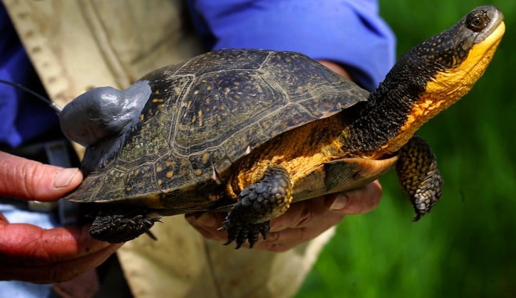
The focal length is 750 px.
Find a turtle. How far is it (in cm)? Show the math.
Location: (266, 131)
Endpoints: (66, 199), (482, 73)
Apparent span = sqrt((482 - 66)**2 + (199 - 73)**2) = 435 px
Physical span ~ 28.0 cm
Distance from the camera = focal length * physical span / apparent span = 750 * 28.0 / 435 = 48.3 cm
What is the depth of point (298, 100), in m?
0.477
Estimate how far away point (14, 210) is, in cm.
59.4
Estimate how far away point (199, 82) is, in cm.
49.3
